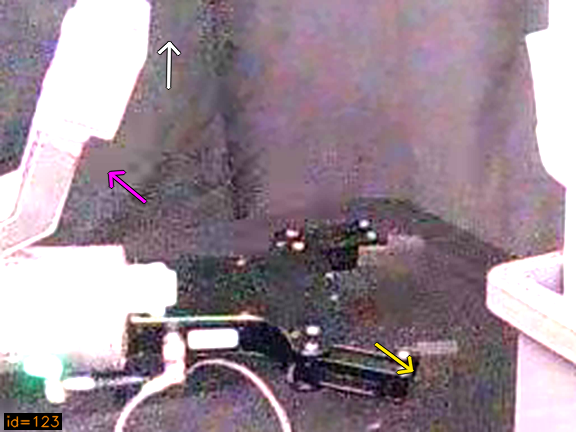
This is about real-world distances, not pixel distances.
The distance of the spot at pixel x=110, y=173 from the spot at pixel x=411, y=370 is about 513 mm.
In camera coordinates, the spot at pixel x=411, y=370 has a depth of 386 mm.
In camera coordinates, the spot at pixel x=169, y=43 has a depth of 812 mm.
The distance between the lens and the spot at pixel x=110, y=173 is 838 mm.
